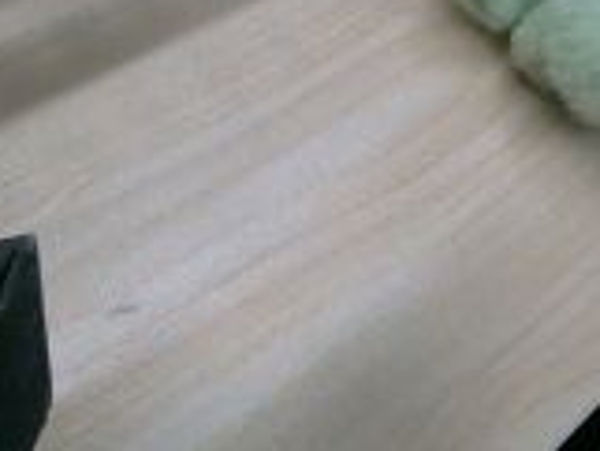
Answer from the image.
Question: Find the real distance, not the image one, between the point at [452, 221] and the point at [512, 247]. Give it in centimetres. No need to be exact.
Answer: 1 centimetre

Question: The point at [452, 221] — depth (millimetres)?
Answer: 145 millimetres

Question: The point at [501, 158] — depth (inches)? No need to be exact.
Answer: 6 inches

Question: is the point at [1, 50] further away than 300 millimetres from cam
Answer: no

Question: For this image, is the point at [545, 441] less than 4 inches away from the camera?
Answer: no

